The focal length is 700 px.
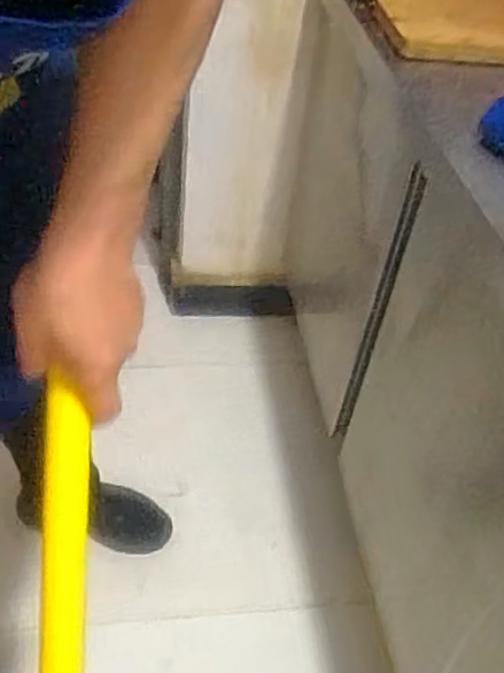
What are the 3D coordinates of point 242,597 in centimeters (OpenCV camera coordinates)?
(-1.7, 46.3, 122.0)

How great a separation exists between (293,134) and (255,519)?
77.9 centimetres

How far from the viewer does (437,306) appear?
31.92 inches

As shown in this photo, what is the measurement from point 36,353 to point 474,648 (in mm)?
556

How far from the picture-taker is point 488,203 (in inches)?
27.14

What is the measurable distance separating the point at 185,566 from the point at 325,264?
2.144 ft

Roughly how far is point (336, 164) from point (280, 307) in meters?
0.309

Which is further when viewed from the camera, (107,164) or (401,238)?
(401,238)

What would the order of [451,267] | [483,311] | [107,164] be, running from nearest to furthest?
[107,164] → [483,311] → [451,267]

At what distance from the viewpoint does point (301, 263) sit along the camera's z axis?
1490 millimetres

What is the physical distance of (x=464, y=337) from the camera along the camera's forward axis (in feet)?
2.431

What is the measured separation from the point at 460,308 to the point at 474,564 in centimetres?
27.0

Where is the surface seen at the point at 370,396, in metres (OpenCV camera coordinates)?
(0.171, 0.088, 1.019)

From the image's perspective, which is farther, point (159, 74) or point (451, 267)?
point (451, 267)

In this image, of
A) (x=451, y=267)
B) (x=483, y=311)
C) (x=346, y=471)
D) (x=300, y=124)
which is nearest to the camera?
(x=483, y=311)

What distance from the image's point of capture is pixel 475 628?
727 mm

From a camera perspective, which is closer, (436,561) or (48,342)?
(48,342)

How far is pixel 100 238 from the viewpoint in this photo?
44.6 cm

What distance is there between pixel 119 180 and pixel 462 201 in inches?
17.62

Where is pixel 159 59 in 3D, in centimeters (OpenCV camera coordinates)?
(-5.8, -17.1, 44.5)

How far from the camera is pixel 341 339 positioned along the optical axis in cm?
139.6

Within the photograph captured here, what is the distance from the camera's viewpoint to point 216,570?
1.253m

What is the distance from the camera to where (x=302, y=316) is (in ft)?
4.824
